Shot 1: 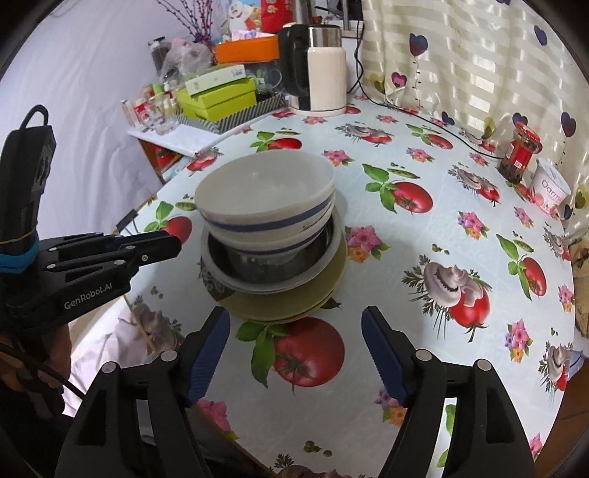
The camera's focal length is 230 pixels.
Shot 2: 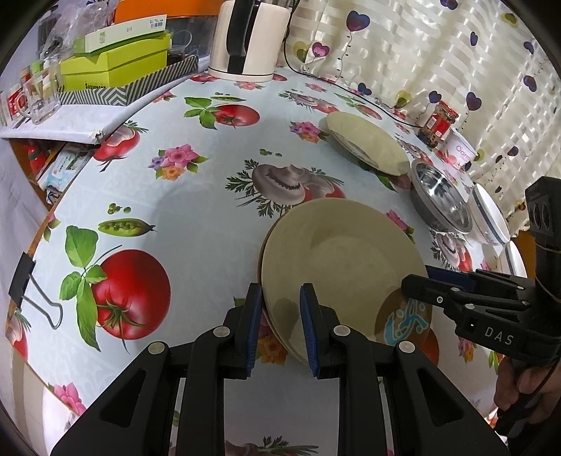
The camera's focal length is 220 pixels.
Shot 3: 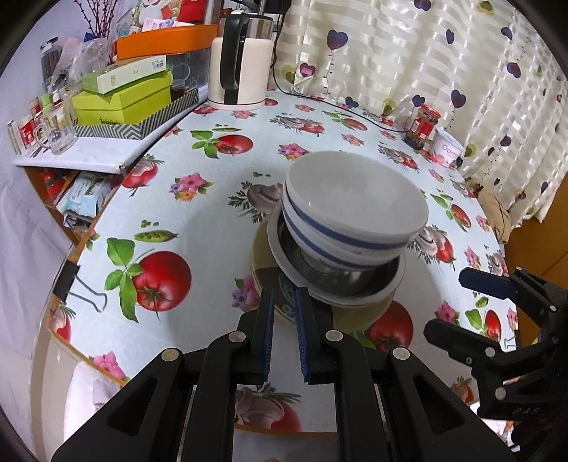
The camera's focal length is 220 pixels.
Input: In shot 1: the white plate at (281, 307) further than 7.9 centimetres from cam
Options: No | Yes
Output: Yes
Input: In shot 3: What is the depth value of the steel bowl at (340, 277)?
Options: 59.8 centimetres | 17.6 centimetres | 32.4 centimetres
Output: 17.6 centimetres
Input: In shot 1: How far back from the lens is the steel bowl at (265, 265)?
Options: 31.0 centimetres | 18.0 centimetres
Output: 18.0 centimetres
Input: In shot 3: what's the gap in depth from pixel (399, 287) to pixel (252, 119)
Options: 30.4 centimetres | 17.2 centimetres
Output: 17.2 centimetres
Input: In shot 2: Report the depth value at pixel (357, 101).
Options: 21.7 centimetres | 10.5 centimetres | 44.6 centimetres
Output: 44.6 centimetres
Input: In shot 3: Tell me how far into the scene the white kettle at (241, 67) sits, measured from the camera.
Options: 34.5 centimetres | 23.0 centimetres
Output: 34.5 centimetres
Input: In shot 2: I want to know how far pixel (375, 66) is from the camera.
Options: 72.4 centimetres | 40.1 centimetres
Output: 40.1 centimetres
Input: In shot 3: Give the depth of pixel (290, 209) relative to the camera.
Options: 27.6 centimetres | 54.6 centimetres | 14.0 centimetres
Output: 14.0 centimetres
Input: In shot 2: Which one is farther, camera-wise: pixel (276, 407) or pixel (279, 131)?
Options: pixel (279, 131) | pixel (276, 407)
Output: pixel (279, 131)
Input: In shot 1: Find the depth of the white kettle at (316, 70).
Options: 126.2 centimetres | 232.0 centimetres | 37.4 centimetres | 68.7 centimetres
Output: 37.4 centimetres
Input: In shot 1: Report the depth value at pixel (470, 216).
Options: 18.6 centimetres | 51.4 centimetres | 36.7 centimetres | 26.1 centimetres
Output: 26.1 centimetres
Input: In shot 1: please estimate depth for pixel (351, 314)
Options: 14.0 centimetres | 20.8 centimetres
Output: 20.8 centimetres
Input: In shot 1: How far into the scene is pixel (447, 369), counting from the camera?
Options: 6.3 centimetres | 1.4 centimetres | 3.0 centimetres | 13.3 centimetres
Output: 6.3 centimetres
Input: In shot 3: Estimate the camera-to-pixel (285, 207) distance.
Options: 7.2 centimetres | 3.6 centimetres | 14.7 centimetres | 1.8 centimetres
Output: 14.7 centimetres
